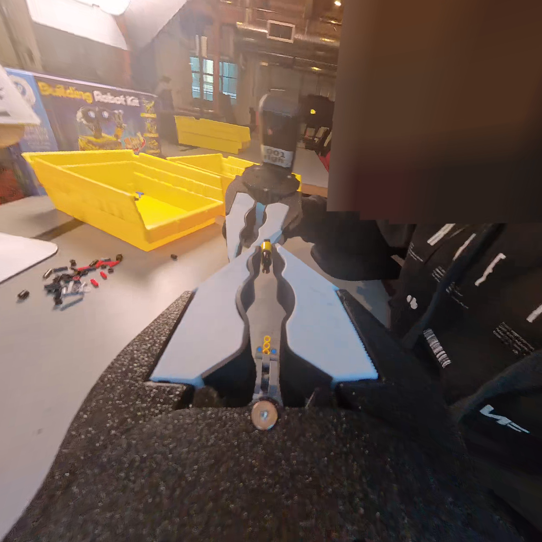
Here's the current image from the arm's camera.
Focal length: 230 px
<question>depth from camera for the small black-and-yellow pin at [266, 254]</question>
<answer>Roughly 0.148m from the viewpoint.</answer>
<question>What's the distance to the grey table at [117, 337] from the camera position?</question>
<answer>The camera is 0.251m from the grey table at [117, 337].</answer>
<question>checking depth order, the printed kit box at [96, 117] or the open yellow bin at [129, 196] nearer the camera?</question>
<answer>Looks like the open yellow bin.</answer>
<question>Find out if the spot at pixel [247, 44] is farther than 2.7m from the camera</question>
<answer>Yes.</answer>
<question>Estimate the camera's range to the spot at pixel [205, 247].</question>
<answer>0.438m or so.</answer>
<question>Depth to the spot at pixel [169, 90], please.</question>
<answer>Roughly 2.808m.</answer>
<question>Give the depth of the spot at pixel [45, 372] relative to the camera.</question>
<answer>Around 0.210m.</answer>
